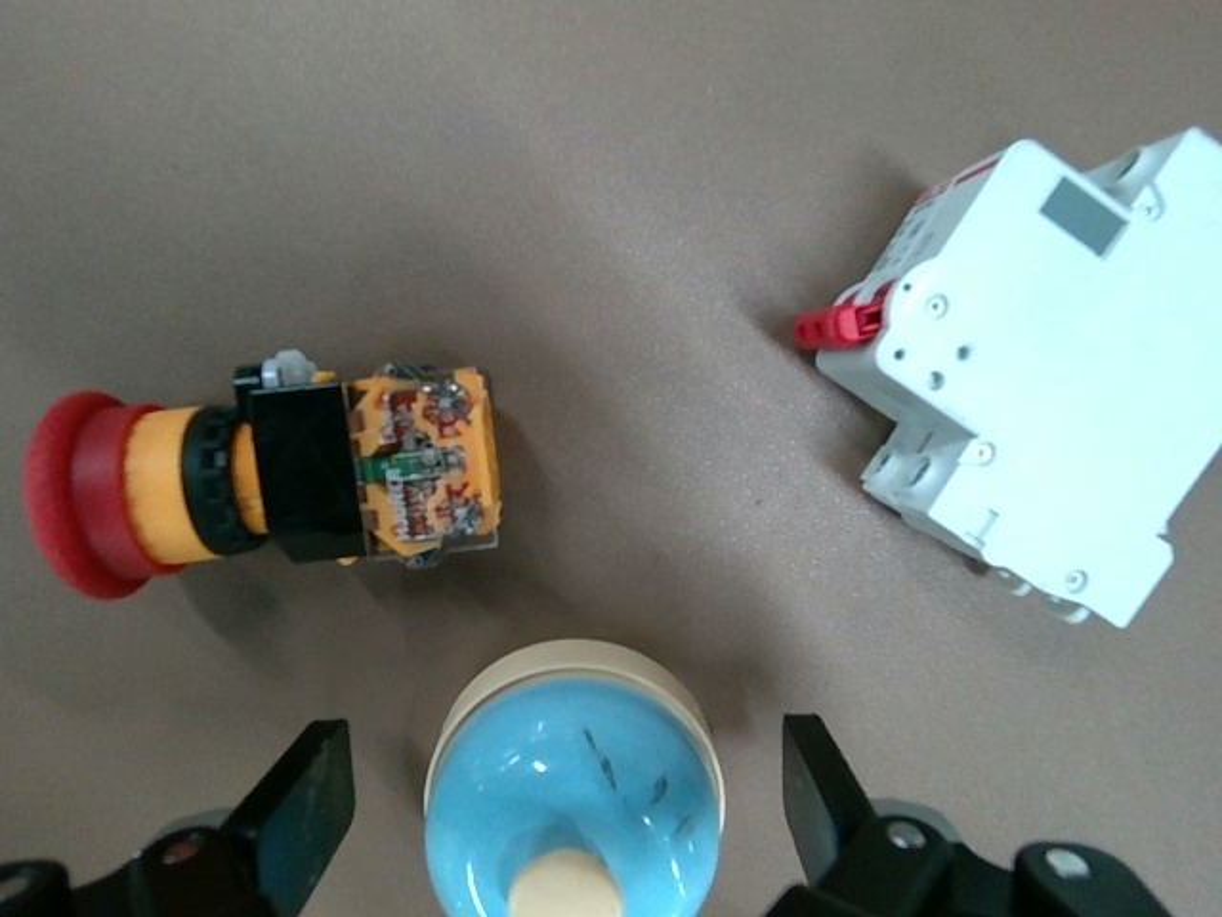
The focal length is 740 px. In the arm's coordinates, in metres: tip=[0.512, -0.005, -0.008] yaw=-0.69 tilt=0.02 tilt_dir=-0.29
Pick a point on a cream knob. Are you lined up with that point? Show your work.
Cream knob: at (568, 887)
Where the gripper would land: (566, 730)
Error right in the image ≈ 0.002 m
Error up in the image ≈ -0.010 m
Image right, in the arm's axes = (cos(yaw), sin(yaw)) = (cos(-0.69), sin(-0.69)) = (0.771, -0.637)
Image up, in the arm's axes = (-sin(yaw), cos(yaw)) = (0.637, 0.771)
Move = error right × image right + error up × image up = 0.002 × (0.771, -0.637) + (-0.010) × (0.637, 0.771) = (-0.005, -0.009) m
Target = tip + move = (0.512, -0.005) + (-0.005, -0.009) = (0.507, -0.014) m
Distance to move = √((-0.005)² + (-0.009)²) = 0.010 m
Lined up (within 0.02 m)? 0.010 < 0.02, so yes
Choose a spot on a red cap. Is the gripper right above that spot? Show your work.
Red cap: at (81, 495)
Where the gripper would land: (566, 730)
Error right in the image ≈ -0.080 m
Error up in the image ≈ 0.059 m
Image right, in the arm's axes = (cos(yaw), sin(yaw)) = (cos(-0.69), sin(-0.69)) = (0.771, -0.637)
Image up, in the arm's axes = (-sin(yaw), cos(yaw)) = (0.637, 0.771)
Move = error right × image right + error up × image up = -0.080 × (0.771, -0.637) + 0.059 × (0.637, 0.771) = (-0.024, 0.096) m
Target = tip + move = (0.512, -0.005) + (-0.024, 0.096) = (0.488, 0.091) m
Distance to move = √((-0.024)² + 0.096²) = 0.099 m
Lined up (within 0.02 m)? 0.099 ≥ 0.02, so no
